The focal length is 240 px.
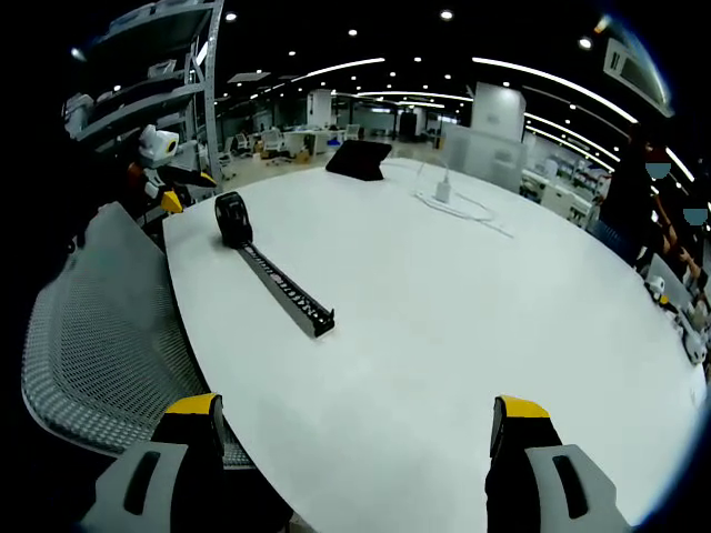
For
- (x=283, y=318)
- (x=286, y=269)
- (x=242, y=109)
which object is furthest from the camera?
(x=242, y=109)

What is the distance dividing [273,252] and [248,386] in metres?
0.21

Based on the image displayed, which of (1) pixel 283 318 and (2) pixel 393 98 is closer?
(1) pixel 283 318

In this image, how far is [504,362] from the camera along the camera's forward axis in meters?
0.19

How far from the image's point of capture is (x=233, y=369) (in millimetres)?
182

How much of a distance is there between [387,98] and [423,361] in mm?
6706

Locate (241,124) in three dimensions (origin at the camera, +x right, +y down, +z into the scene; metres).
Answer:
(-2.880, -3.919, 4.369)

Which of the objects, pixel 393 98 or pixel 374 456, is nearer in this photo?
pixel 374 456

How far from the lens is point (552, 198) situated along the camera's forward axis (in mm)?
1461

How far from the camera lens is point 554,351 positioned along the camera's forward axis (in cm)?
19.4

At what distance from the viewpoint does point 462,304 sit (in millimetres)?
254

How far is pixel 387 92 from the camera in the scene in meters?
4.57

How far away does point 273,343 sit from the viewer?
0.21 m

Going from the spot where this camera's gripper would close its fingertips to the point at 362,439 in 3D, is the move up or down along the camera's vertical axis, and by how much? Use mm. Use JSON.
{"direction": "down", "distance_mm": 53}

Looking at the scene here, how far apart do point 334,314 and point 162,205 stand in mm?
335

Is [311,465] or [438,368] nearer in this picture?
[311,465]

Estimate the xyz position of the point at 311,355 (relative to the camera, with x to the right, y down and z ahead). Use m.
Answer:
(-0.041, 0.066, 0.201)

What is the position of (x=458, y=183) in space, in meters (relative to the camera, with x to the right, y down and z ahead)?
(0.334, -0.328, 0.684)

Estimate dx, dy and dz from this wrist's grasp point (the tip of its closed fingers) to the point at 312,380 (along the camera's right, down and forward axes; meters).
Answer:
(-0.041, 0.020, 0.057)

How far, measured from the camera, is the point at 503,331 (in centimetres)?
22.2

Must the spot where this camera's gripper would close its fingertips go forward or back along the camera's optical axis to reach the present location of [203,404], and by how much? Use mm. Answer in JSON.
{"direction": "back", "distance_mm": 39}

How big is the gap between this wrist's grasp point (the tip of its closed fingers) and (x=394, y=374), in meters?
0.07

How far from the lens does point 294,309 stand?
236 millimetres

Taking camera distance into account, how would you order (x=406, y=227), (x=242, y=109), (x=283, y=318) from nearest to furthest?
1. (x=283, y=318)
2. (x=406, y=227)
3. (x=242, y=109)

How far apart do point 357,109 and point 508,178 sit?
5.60m

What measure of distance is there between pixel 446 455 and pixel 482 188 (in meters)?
0.81

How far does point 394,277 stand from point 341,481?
231 mm
